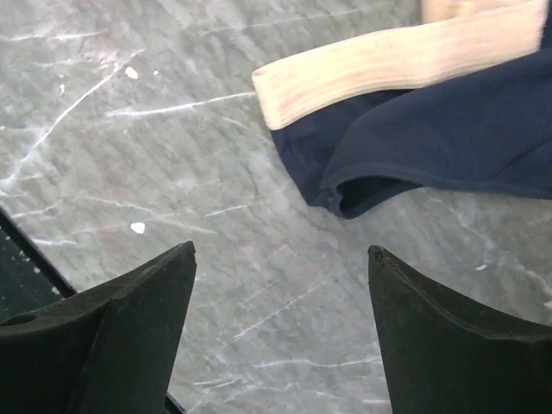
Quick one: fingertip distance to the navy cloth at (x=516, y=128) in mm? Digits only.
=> 167
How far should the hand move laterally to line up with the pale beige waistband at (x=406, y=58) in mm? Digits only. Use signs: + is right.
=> +72
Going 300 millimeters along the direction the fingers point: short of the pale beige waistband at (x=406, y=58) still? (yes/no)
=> no
